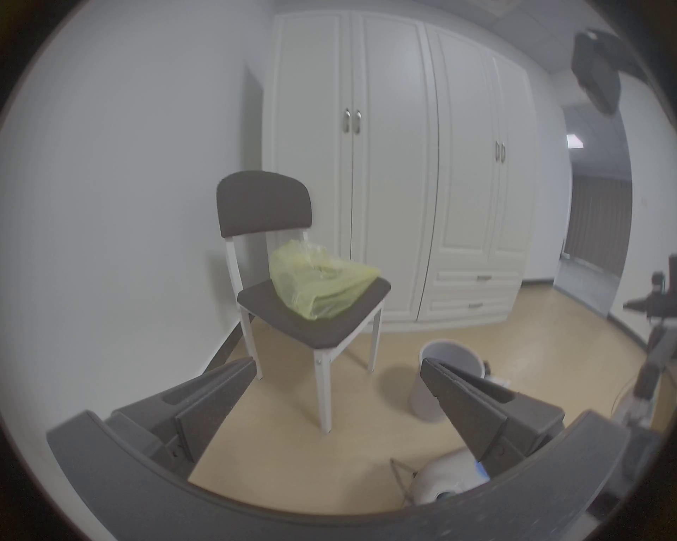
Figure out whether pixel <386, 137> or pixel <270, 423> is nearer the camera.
pixel <270, 423>

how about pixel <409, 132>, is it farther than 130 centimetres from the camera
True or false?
False

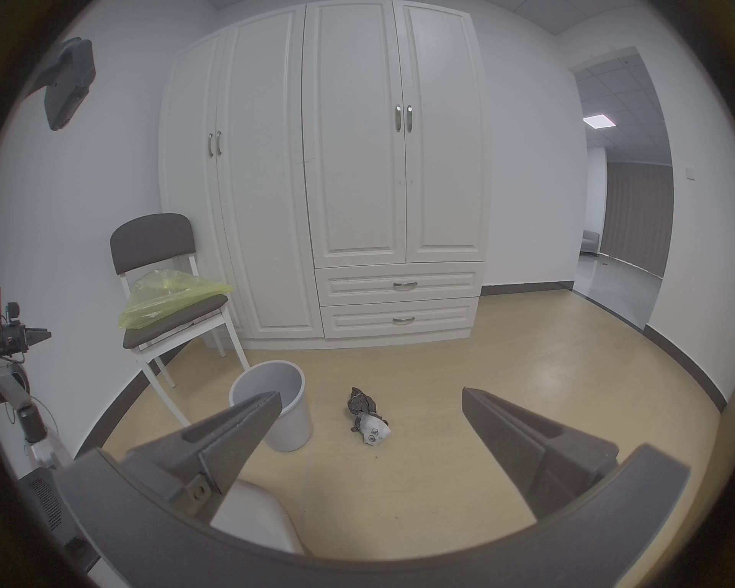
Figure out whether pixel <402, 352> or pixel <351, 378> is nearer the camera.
pixel <351, 378>

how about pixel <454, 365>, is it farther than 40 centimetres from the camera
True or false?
True

